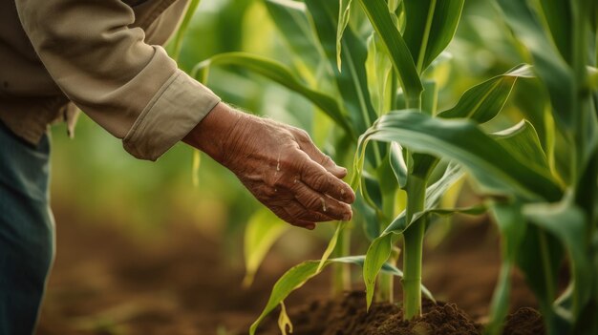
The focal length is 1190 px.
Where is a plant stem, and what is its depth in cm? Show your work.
Position in the image: (414, 247)
Endpoints: (410, 318), (416, 177)
Apparent size = √((416 − 410)² + (318 − 177)²) = 141 px
Physical size ≈ 16.5 cm
Distance from the camera = focal length × physical size ÷ apparent size = 1190 × 16.5 ÷ 141 = 139.3 cm
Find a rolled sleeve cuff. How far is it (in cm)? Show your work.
Position in the image: (169, 116)
Endpoints: (131, 154), (202, 85)
Apparent size = √((202 − 131)² + (154 − 85)²) = 99 px
Physical size ≈ 10.6 cm
Distance from the camera = focal length × physical size ÷ apparent size = 1190 × 10.6 ÷ 99 = 127.4 cm
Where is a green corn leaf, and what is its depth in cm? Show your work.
Position in the image: (464, 152)
Endpoints: (380, 117), (560, 192)
Apparent size = √((560 − 380)² + (192 − 117)²) = 195 px
Physical size ≈ 18.8 cm
Distance from the camera = focal length × physical size ÷ apparent size = 1190 × 18.8 ÷ 195 = 114.7 cm
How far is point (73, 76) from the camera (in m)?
1.281
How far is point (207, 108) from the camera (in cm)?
126.6
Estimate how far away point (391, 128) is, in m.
1.200
